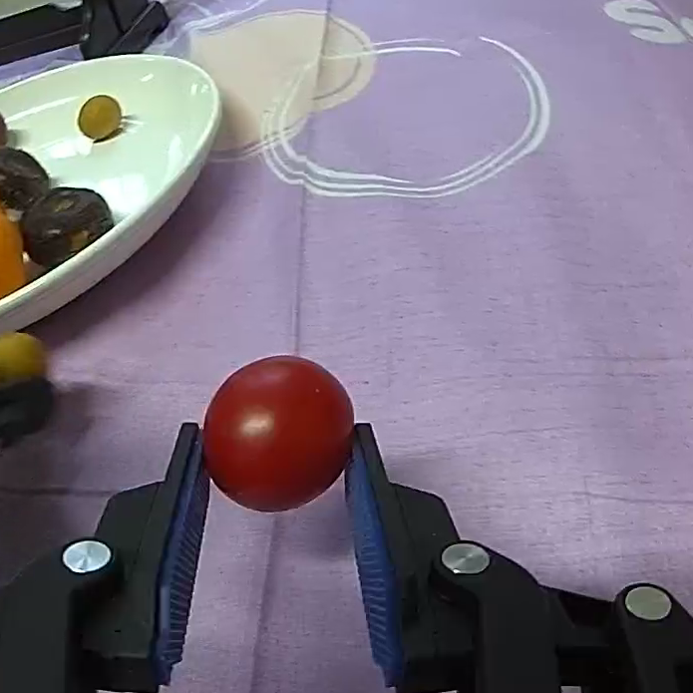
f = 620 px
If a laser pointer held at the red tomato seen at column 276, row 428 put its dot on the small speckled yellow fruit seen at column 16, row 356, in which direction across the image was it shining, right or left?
left

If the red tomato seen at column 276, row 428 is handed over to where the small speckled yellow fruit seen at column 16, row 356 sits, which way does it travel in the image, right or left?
left

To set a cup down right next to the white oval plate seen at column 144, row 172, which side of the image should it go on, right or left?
left

